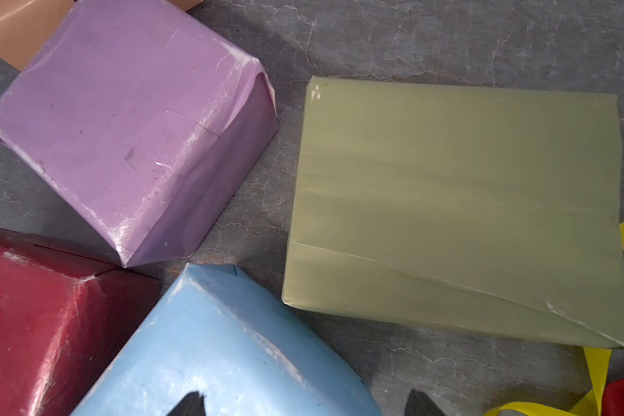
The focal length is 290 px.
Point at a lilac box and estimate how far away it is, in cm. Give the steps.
Location: (138, 116)
Opposite edges: (71, 205), (213, 31)
Size in pixels = sqrt((213 - 71)**2 + (205 - 31)**2) = 225 px
Actual size ~ 12.8 cm
Depth = focal length * actual size / size in pixels = 290 * 12.8 / 225 = 16.5 cm
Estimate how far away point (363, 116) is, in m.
0.173
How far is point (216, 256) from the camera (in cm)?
23.9
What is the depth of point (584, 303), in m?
0.141
